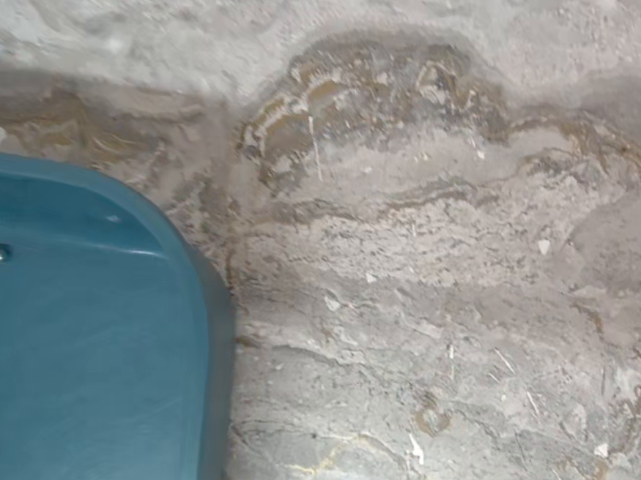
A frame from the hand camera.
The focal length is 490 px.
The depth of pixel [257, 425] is 21.4 centimetres.
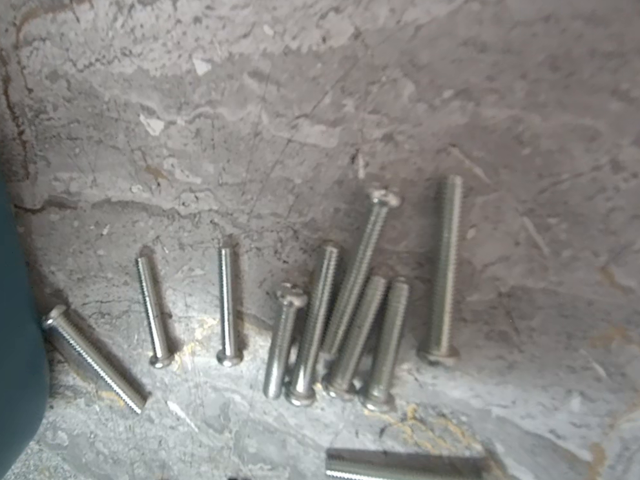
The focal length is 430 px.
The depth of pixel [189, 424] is 13.6 centimetres.
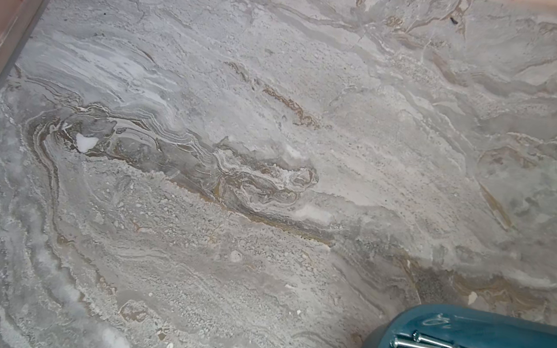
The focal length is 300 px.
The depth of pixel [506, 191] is 30.7 centimetres.
